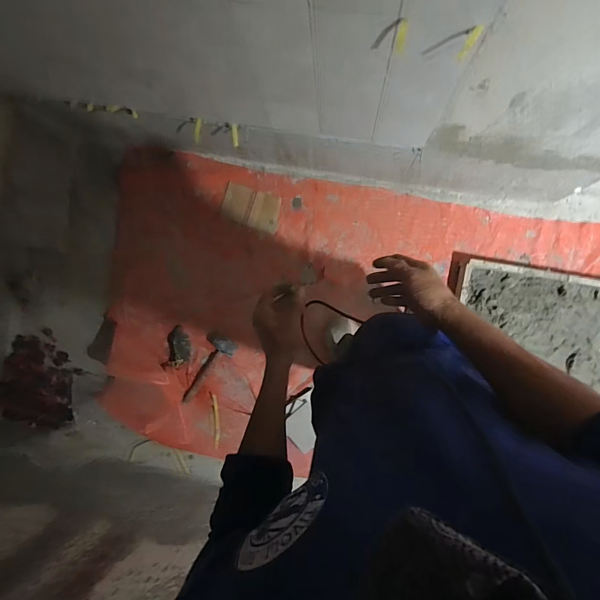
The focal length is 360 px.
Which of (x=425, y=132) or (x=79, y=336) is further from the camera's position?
(x=79, y=336)

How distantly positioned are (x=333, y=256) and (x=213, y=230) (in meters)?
0.50

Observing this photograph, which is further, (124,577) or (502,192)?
(502,192)

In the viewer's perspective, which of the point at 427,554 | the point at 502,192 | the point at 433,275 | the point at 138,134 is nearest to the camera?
the point at 427,554

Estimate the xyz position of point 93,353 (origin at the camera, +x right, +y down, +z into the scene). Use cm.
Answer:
(-90.3, 23.4, 159.1)

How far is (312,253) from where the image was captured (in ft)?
4.80

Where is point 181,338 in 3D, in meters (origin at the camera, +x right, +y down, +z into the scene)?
(-0.484, 0.160, 1.480)

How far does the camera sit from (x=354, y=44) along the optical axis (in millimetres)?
694

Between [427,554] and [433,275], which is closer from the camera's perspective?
[427,554]

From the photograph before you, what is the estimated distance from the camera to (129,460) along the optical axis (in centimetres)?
155.4

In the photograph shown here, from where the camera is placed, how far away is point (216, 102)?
1.05m

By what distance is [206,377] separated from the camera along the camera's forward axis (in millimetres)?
1504

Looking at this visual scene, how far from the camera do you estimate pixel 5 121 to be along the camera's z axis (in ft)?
4.46

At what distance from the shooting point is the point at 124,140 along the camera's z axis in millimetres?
1504

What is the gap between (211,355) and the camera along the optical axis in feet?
4.96

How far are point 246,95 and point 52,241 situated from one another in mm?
1155

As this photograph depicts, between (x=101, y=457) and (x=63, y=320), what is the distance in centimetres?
61.4

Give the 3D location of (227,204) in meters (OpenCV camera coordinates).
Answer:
(-0.294, -0.387, 1.488)

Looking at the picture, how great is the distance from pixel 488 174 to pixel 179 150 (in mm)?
1158

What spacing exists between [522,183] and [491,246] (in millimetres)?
264

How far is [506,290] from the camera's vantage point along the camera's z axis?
1.34 m

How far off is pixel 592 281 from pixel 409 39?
110.5 centimetres

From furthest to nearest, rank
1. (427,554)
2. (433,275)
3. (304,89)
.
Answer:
1. (304,89)
2. (433,275)
3. (427,554)
